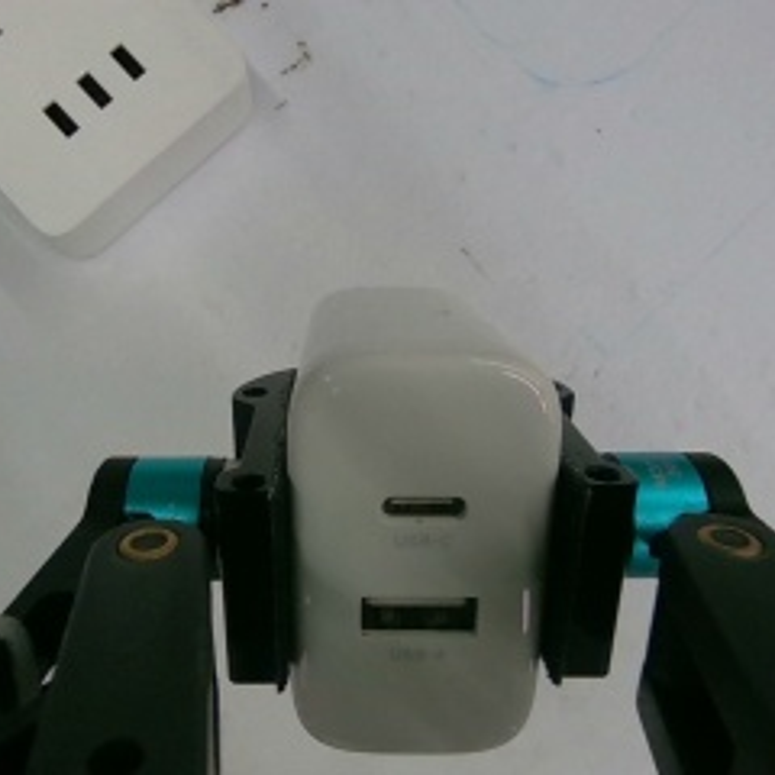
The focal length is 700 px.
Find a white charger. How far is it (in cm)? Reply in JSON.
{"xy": [424, 411], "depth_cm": 7.7}
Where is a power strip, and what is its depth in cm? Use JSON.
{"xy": [88, 92], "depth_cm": 22.1}
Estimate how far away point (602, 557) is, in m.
0.08
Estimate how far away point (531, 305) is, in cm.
25.6
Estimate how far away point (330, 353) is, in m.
0.08
